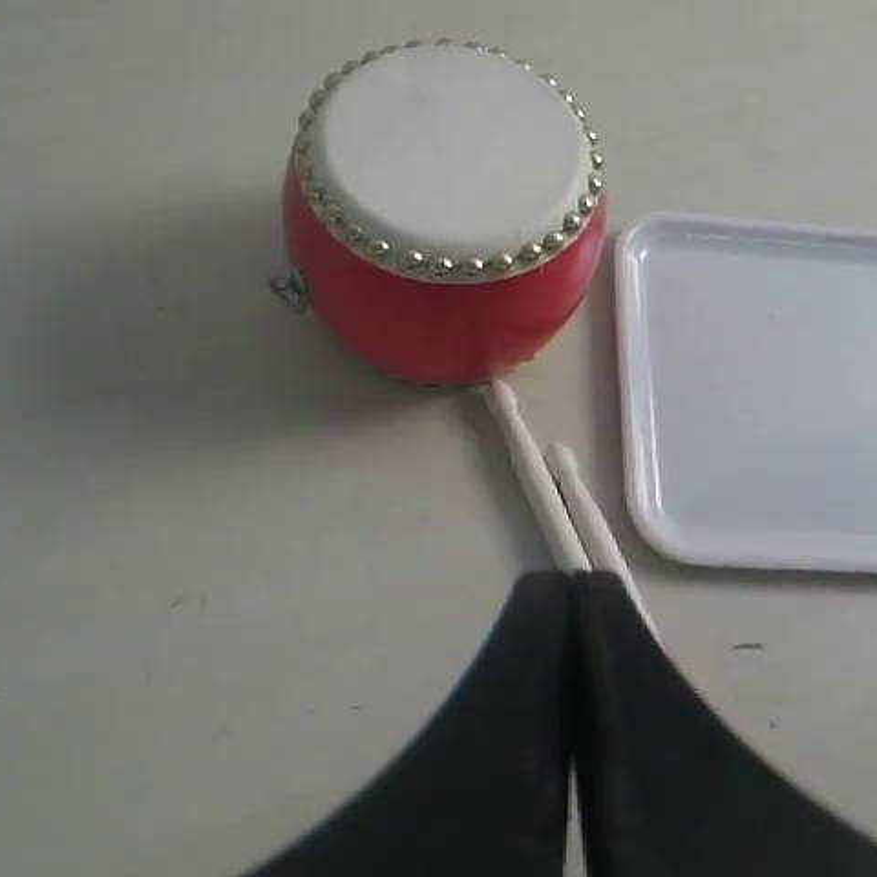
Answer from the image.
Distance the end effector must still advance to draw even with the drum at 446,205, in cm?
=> around 24.3 cm
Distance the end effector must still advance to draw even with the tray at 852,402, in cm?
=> around 32.4 cm
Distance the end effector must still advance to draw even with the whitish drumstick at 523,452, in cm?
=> around 27.5 cm
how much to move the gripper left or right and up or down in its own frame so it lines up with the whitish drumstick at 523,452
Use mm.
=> left by 18 mm / down by 96 mm
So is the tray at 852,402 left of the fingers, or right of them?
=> right
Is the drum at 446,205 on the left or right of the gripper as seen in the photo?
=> left
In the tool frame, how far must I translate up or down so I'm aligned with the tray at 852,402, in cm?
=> down by 9.0 cm
